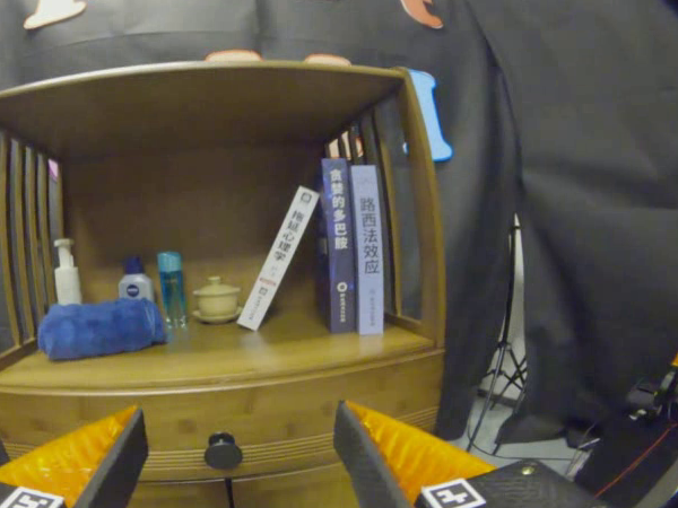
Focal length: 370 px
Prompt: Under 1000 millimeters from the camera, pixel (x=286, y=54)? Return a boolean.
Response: true

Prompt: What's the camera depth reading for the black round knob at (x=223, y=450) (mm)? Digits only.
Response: 331

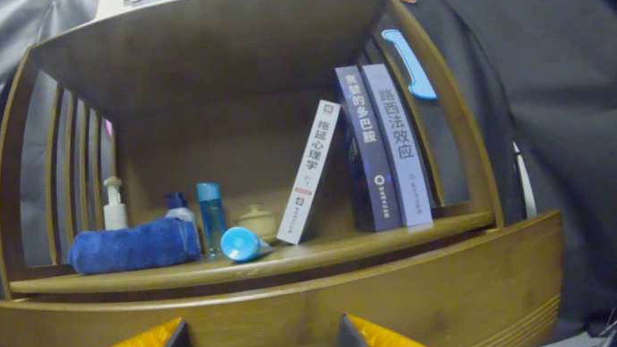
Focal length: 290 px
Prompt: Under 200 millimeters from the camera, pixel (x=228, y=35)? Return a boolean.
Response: false

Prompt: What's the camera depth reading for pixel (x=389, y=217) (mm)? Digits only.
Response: 380

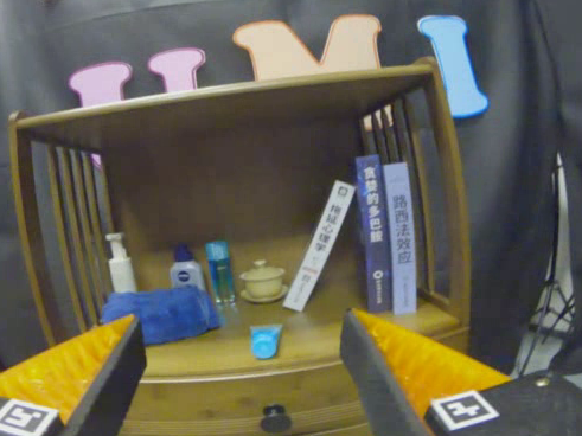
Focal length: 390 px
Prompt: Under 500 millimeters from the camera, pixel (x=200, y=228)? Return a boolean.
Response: false

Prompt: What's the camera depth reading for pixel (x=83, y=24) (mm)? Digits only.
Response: 702

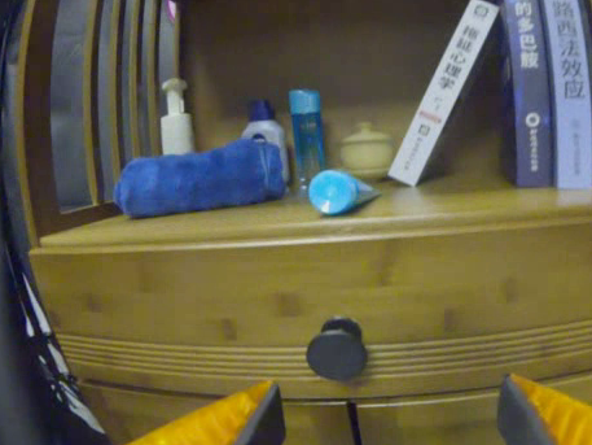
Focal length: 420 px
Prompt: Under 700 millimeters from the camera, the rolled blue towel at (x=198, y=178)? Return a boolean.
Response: true

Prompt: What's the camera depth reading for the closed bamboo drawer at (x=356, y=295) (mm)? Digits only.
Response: 297

